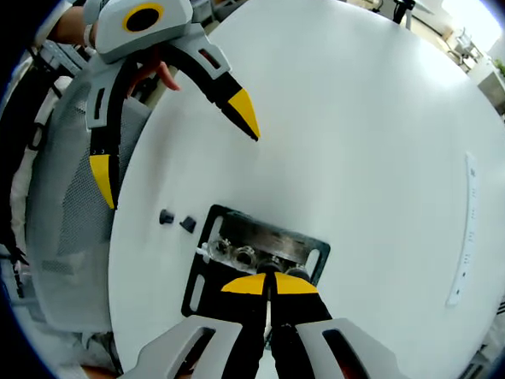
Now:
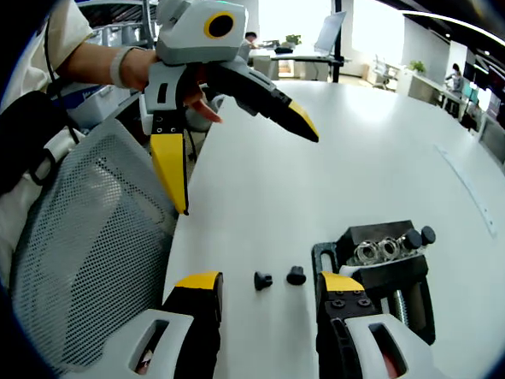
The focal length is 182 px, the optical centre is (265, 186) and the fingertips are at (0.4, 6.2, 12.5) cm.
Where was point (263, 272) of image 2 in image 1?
[169, 211]
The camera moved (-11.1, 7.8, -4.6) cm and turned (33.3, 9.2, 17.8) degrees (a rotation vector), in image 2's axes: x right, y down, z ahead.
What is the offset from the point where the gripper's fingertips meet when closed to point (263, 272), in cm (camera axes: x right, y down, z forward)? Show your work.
In image 1: (169, 211)
Lens distortion: too large to triangulate
Depth ~ 16.9 cm
Right of the camera ~ -0.2 cm
Down from the camera ~ 8.6 cm
Offset = (right, down, depth) - fingertips = (-0.2, 8.6, 16.9) - (0.4, 6.2, 12.5) = (-0.6, 2.4, 4.4) cm
If I closed now, would that point be between the fingertips? no
